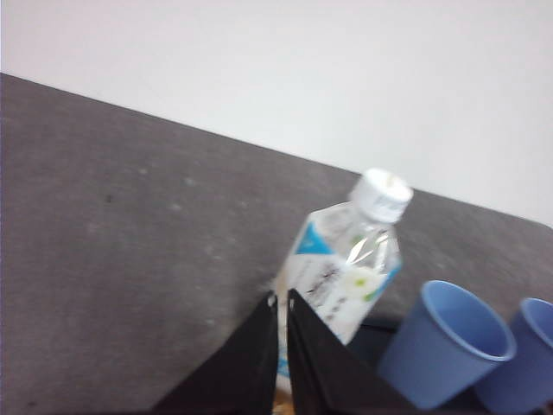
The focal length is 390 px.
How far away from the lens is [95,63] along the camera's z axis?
627 millimetres

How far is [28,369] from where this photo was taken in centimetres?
27.3

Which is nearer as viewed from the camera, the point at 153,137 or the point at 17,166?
the point at 17,166

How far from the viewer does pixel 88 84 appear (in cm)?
64.3

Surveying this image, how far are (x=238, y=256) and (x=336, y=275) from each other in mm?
253

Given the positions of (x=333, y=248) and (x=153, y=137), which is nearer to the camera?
(x=333, y=248)

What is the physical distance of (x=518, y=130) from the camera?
2.744 ft

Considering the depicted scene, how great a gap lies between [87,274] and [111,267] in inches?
0.87

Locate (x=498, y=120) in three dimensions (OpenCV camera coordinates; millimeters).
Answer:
(445, -181, 814)

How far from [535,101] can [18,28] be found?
934 millimetres

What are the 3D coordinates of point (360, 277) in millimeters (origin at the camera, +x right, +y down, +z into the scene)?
(44, 39, 221)

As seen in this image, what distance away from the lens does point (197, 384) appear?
7.4 centimetres

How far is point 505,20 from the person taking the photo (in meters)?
0.695

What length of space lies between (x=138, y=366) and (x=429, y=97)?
686 mm

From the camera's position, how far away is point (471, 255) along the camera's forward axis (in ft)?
2.325

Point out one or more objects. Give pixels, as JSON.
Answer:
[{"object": "clear bottle", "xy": [346, 269]}]

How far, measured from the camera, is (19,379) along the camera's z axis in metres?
0.266

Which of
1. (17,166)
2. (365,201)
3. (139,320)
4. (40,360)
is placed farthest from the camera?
(17,166)
